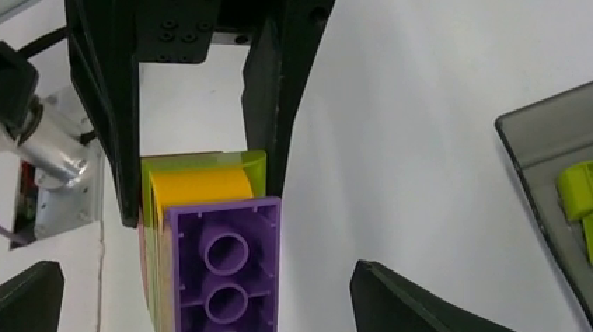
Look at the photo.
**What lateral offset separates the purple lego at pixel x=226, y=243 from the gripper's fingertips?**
The lateral shift required before the jaws line up with the purple lego at pixel x=226, y=243 is 0.6 centimetres to the right.

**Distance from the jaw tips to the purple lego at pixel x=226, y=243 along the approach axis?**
Along where the gripper points, the separation between its tips and the purple lego at pixel x=226, y=243 is 1.2 centimetres.

